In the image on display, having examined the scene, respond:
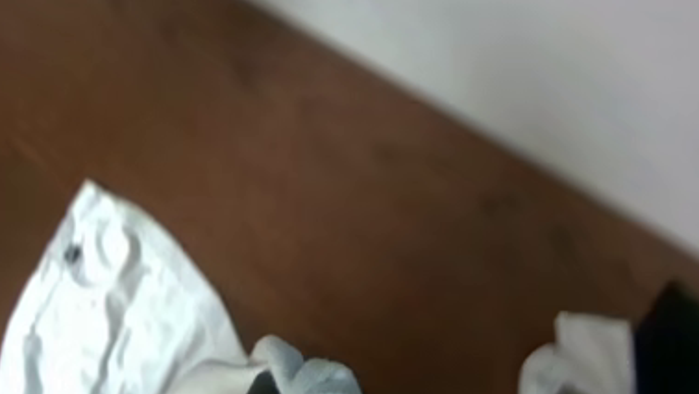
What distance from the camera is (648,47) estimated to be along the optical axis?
0.58m

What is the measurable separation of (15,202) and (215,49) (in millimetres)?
296

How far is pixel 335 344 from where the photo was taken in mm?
595

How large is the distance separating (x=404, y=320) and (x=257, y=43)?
15.18 inches

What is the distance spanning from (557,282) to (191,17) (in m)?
0.54

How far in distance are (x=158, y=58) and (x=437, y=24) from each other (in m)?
0.33

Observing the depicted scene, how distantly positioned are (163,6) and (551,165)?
20.59 inches

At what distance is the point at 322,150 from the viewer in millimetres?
698

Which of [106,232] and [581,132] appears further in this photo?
[581,132]

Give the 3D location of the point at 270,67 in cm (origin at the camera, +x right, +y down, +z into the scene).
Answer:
(-9.9, -16.0, 73.7)

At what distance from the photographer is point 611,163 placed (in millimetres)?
705

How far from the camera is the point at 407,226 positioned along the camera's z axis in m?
0.68

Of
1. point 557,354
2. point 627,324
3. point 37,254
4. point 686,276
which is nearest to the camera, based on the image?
point 37,254

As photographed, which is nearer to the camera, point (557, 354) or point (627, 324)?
point (557, 354)

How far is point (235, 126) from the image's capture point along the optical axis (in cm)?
68.7

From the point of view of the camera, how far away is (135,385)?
1.753 feet

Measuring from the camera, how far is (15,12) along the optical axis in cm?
69.5

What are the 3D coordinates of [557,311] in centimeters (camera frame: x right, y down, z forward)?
(22.2, 12.3, 66.7)

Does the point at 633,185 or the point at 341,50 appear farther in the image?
the point at 341,50

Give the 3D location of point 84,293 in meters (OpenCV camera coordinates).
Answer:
(-0.257, 0.093, 0.559)

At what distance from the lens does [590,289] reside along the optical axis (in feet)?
2.26

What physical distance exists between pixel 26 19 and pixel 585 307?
728 mm

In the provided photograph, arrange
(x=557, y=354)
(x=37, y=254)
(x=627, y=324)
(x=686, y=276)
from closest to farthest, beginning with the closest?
(x=37, y=254) < (x=557, y=354) < (x=627, y=324) < (x=686, y=276)
